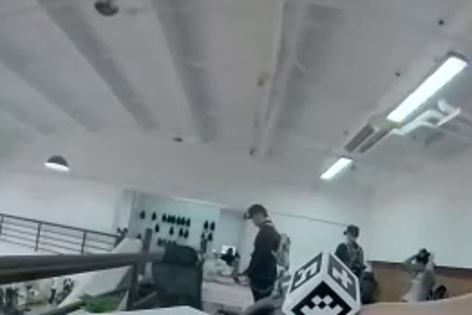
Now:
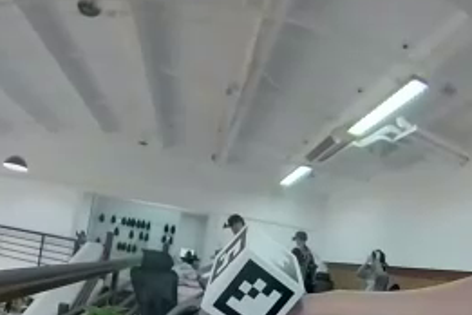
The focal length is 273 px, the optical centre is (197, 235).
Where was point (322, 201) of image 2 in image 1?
[366, 196]
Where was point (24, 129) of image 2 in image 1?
[65, 129]
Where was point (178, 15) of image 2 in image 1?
[200, 7]
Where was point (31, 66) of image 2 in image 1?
[66, 69]
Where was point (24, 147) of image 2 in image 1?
[65, 147]
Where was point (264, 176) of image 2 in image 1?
[305, 170]
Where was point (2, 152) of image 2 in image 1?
[45, 153]
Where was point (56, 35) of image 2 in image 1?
[86, 37]
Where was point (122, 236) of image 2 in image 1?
[162, 232]
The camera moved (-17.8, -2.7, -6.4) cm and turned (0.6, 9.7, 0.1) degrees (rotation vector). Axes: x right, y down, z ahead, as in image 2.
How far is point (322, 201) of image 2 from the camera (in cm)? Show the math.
In image 1: (366, 196)
Lens distortion: too large to triangulate
Depth ≈ 565.2 cm
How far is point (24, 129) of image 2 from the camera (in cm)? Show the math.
In image 1: (65, 129)
Lens distortion: too large to triangulate
Depth ≈ 538.9 cm
